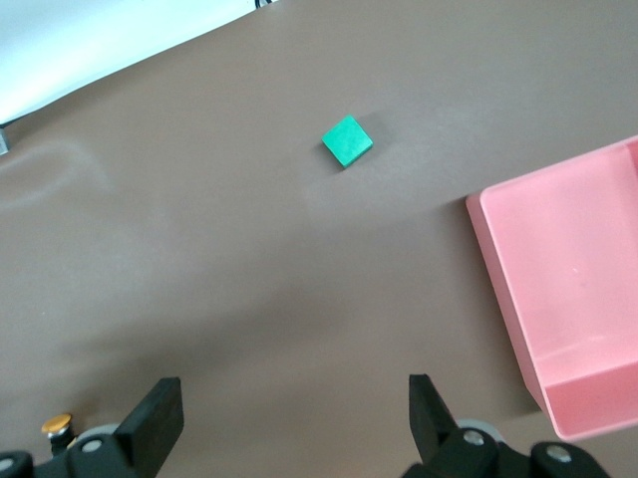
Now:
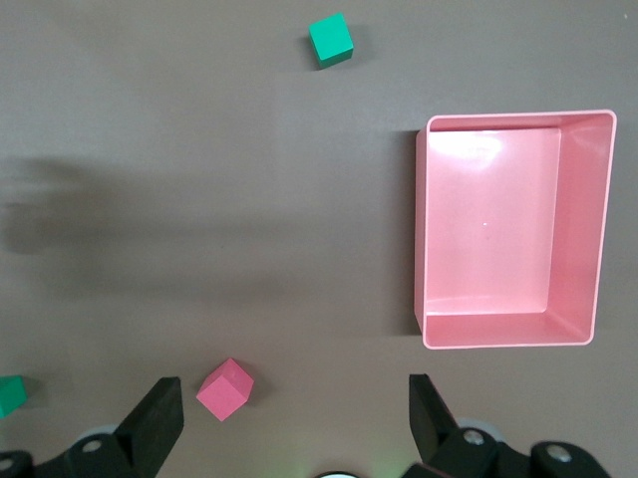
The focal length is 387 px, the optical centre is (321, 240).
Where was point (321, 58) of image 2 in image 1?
[343, 162]
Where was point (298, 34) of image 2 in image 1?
[311, 145]
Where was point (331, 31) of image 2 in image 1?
[345, 134]
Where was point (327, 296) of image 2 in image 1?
hidden
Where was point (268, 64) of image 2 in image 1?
[291, 181]
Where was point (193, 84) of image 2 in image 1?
[225, 224]
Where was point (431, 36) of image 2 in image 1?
[447, 99]
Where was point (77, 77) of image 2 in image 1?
[118, 252]
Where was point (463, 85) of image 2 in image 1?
[498, 135]
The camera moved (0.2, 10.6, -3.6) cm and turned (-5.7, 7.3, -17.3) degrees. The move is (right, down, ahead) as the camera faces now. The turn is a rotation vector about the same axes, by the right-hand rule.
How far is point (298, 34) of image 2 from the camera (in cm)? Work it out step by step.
Match in image 1: (311, 145)
Lens distortion: small
Corrected for the turn = (311, 145) rotated by (5.7, -7.3, 17.3) degrees = (297, 97)
Shift in y = 97 - 34 = 63 px
Pixels from centre = 97 - 240 = -143 px
Depth = (focal length * move down - pixels from centre * move ahead) / shift = (387 * 10.6 - (-143) * (-3.6)) / 63 = (4102.2 - 514.8) / 63 = 3587.4 / 63 = 56.9 cm
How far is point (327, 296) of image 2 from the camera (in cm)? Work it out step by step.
Match in image 1: hidden, so can't triangulate
Estimated depth ≈ 64.6 cm
